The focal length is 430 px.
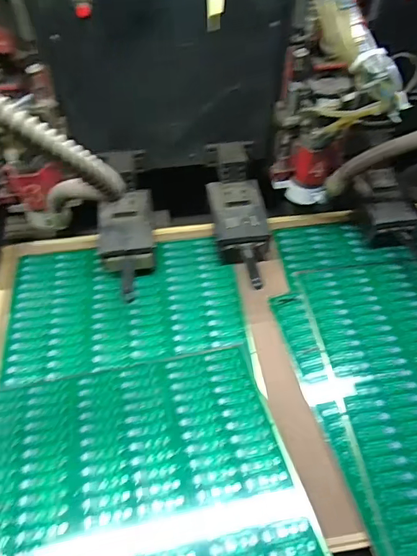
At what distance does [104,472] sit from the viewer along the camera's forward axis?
590 mm

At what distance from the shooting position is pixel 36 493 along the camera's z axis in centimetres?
56.2

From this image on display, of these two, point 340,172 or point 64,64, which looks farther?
point 340,172

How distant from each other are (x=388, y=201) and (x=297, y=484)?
590mm

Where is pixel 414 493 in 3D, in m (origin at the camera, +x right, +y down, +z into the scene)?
(0.295, 0.307, 0.619)

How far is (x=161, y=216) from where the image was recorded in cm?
118.3

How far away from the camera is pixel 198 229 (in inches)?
37.75

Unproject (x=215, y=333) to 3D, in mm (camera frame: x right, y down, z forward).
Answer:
(13, 102, 795)

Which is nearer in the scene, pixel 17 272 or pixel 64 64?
pixel 64 64

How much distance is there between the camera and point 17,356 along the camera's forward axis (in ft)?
2.509

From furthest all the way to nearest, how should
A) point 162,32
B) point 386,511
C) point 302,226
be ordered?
point 302,226 → point 162,32 → point 386,511

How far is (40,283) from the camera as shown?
0.857 meters

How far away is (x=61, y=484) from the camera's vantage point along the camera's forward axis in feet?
1.881

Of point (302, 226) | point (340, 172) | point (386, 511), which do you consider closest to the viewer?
point (386, 511)

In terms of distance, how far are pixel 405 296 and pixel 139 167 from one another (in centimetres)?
58.7

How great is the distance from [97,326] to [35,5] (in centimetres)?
52.8

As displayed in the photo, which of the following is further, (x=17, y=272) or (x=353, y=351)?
(x=17, y=272)

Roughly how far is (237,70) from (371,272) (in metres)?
0.472

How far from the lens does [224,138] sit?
89.6 cm

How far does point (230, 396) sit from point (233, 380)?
3.3cm

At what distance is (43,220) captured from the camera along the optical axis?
2.788 feet

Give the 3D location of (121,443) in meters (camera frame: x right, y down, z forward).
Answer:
(-0.125, 0.240, 0.625)

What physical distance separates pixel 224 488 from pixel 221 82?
2.263ft
